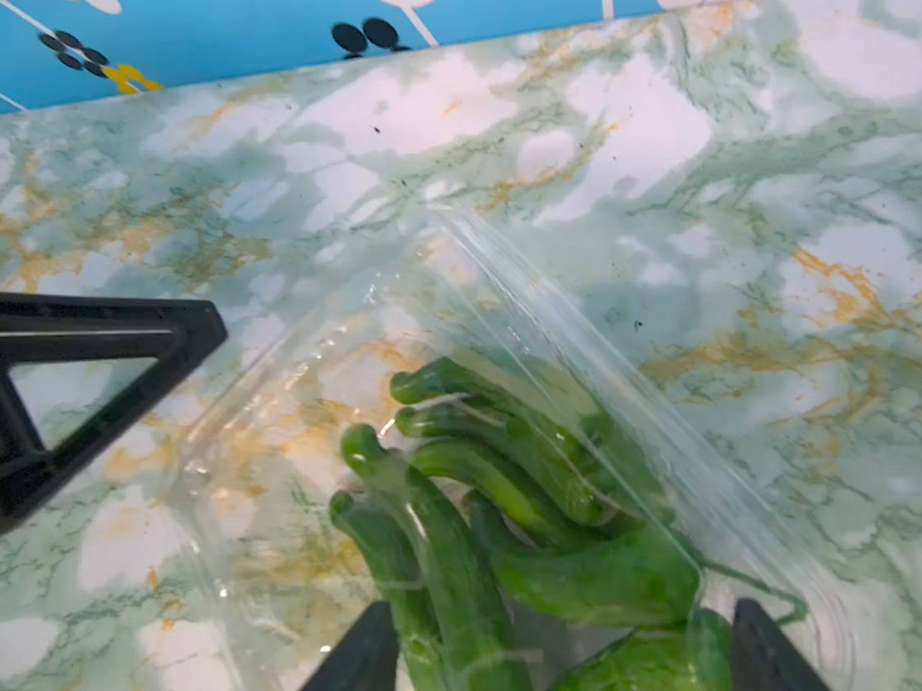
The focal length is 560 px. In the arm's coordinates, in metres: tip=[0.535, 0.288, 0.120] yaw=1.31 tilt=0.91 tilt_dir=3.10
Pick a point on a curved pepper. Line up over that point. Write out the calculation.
Curved pepper: pixel (551, 580)
Going straight down, the gripper lands at: (606, 614)
Gap right in the picture ≈ -0.014 m
Gap up in the picture ≈ 0.008 m
Picture right, in the arm's axes = (cos(yaw), sin(yaw)) = (cos(1.31), sin(1.31)) = (0.258, 0.966)
Picture up, in the arm's axes = (-sin(yaw), cos(yaw)) = (-0.966, 0.258)
Move = gap right × picture right + gap up × picture up = -0.014 × (0.258, 0.966) + 0.008 × (-0.966, 0.258) = (-0.011, -0.011) m
Target = tip + move = (0.535, 0.288) + (-0.011, -0.011) = (0.524, 0.277) m
Distance to move = √((-0.011)² + (-0.011)²) = 0.016 m
Lined up to begin with (within 0.02 m)? 0.016 < 0.02, so yes
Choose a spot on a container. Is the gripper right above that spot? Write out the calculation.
Container: pixel (441, 292)
Going straight down, the gripper lands at: (606, 614)
Gap right in the picture ≈ -0.077 m
Gap up in the picture ≈ 0.116 m
Picture right, in the arm's axes = (cos(yaw), sin(yaw)) = (cos(1.31), sin(1.31)) = (0.258, 0.966)
Picture up, in the arm's axes = (-sin(yaw), cos(yaw)) = (-0.966, 0.258)
Move = gap right × picture right + gap up × picture up = -0.077 × (0.258, 0.966) + 0.116 × (-0.966, 0.258) = (-0.132, -0.044) m
Target = tip + move = (0.535, 0.288) + (-0.132, -0.044) = (0.403, 0.244) m
Distance to move = √((-0.132)² + (-0.044)²) = 0.139 m
Lined up (within 0.02 m)? 0.139 ≥ 0.02, so no
